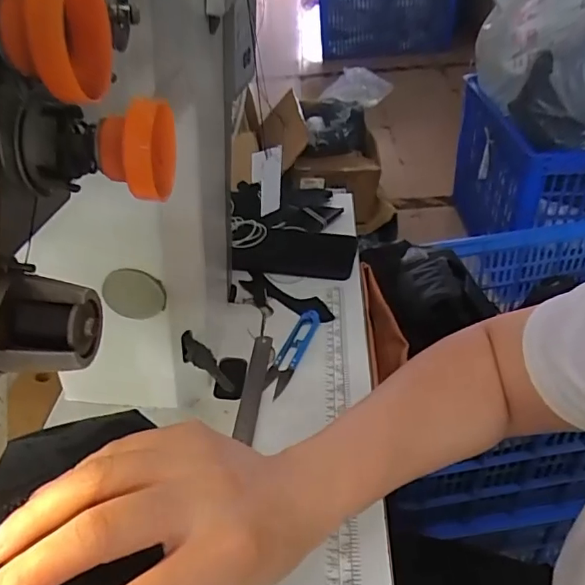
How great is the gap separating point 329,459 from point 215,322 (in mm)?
296

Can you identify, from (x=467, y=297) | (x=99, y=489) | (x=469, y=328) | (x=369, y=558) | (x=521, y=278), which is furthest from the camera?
(x=521, y=278)

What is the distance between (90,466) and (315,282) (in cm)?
43.1

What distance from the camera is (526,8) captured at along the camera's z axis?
4.984 ft

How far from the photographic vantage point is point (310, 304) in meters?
0.592

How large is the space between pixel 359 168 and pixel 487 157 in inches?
17.94

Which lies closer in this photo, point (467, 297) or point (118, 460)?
point (118, 460)

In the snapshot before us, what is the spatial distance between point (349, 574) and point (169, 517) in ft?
0.708

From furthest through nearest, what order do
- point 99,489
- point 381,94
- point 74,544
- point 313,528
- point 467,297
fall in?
1. point 381,94
2. point 467,297
3. point 313,528
4. point 99,489
5. point 74,544

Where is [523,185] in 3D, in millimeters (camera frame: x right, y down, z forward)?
(681, -316, 1521)

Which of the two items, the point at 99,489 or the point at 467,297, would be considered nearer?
the point at 99,489

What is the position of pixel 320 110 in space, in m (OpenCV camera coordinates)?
(0.101, -0.648, 1.840)

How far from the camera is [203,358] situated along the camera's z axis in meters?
0.431

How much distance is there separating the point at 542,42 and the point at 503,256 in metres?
0.829

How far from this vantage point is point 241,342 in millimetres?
548

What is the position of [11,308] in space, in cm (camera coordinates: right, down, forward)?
(-6.1, 0.4, 11.2)

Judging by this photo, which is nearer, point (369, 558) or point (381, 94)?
point (369, 558)

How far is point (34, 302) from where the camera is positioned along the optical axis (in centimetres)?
11.3

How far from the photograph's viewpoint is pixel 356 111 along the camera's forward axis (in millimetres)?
1859

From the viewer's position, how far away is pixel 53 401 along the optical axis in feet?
1.582

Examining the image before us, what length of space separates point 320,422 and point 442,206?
6.619ft

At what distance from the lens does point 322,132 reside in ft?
5.871

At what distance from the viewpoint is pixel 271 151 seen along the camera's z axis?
0.436 m
